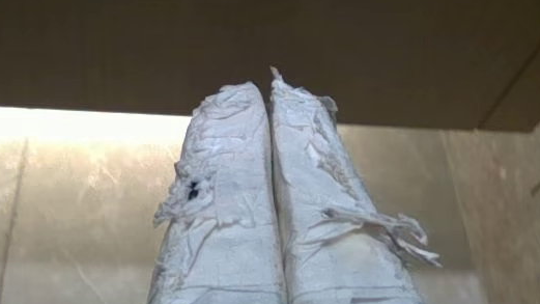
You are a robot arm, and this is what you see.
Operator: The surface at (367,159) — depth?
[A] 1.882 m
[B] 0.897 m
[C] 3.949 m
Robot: [B]
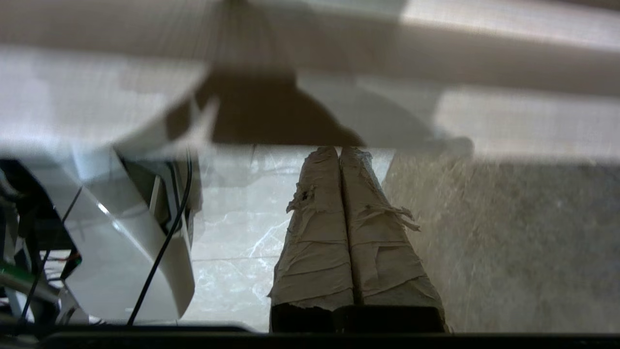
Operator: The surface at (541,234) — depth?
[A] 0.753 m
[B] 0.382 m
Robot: [B]
